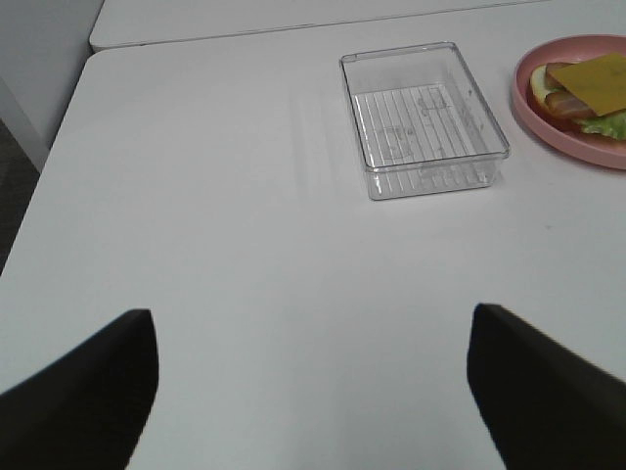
Query: Left/right offset of the plate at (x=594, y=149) with respect to the end effector? Round it.
Result: 28 cm right
Query: How far ahead of the fingertips is the plate, measured along the gripper's pointing direction? Round it.
Result: 35 cm
